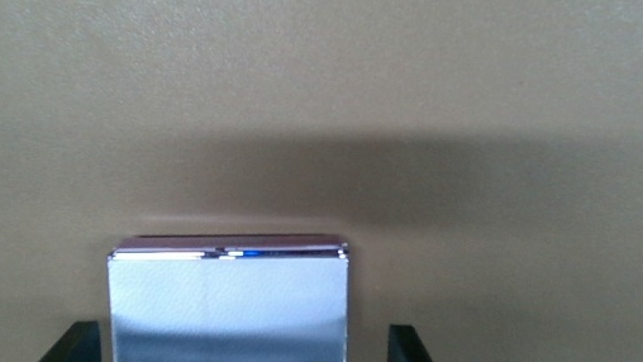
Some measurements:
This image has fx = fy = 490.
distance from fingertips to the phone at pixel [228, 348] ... 0.013m
